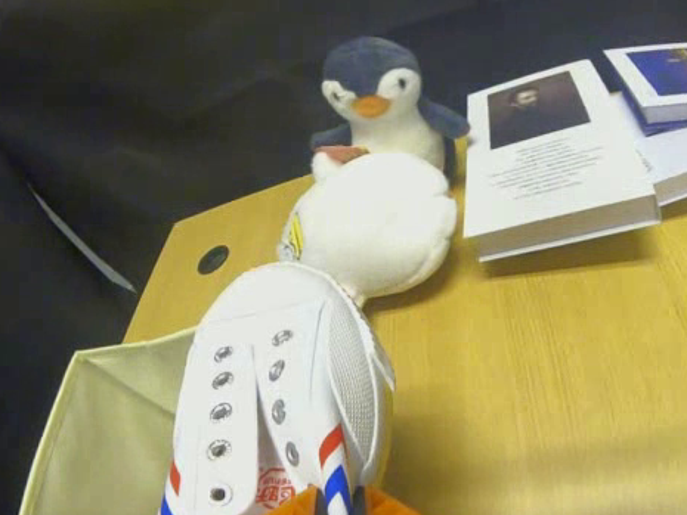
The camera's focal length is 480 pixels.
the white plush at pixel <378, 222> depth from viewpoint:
432 millimetres
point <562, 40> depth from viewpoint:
562 millimetres
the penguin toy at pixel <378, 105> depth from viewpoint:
469 millimetres
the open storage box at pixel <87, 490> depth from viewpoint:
306 millimetres
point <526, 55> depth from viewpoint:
594 millimetres
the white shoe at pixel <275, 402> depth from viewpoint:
152 millimetres
